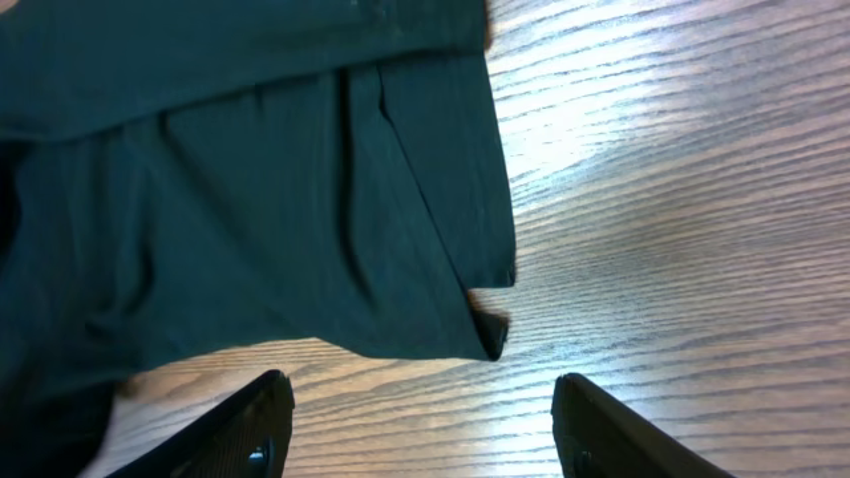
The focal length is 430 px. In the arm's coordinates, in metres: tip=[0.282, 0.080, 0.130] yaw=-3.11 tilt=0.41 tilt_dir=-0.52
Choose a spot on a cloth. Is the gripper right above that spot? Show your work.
Cloth: at (253, 159)
Going straight down, the gripper lands at: (516, 251)
Gap right in the picture: about -0.163 m
Gap up in the picture: about 0.043 m
Picture right, in the arm's axes = (cos(yaw), sin(yaw)) = (cos(-3.11), sin(-3.11)) = (-1.000, -0.032)
Picture up, in the arm's axes = (-sin(yaw), cos(yaw)) = (0.032, -1.000)
Move = gap right * picture right + gap up * picture up = -0.163 * (-1.000, -0.032) + 0.043 * (0.032, -1.000) = (0.164, -0.038) m
Target = tip + move = (0.282, 0.080) + (0.164, -0.038) = (0.446, 0.042) m
Length of the move = sqrt(0.164^2 + (-0.038)^2) = 0.168 m
Lined up (within 0.02 m)? 0.168 >= 0.02, so no
